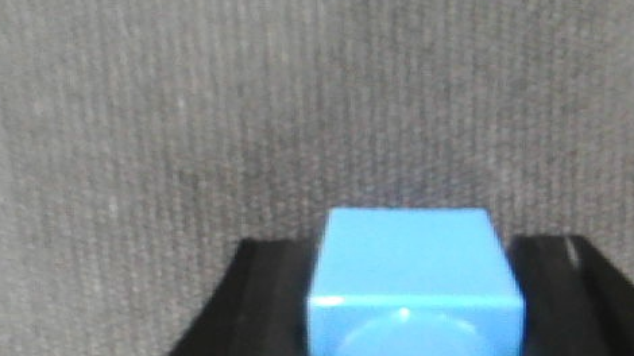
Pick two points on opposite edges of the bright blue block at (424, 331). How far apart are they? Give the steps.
Real size ≈ 2.8 cm
Edges: (306, 331), (522, 331)
Size in the image = 522 - 306 = 216 px
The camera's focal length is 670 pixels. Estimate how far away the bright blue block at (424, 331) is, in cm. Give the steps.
Distance = focal length * real size / size in the image = 670 * 2.8 / 216 = 8.7 cm
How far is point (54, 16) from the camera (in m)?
0.14
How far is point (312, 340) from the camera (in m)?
0.09
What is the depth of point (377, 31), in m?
0.14
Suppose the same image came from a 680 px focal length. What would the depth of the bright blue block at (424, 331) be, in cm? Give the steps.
Distance = focal length * real size / size in the image = 680 * 2.8 / 216 = 8.8 cm
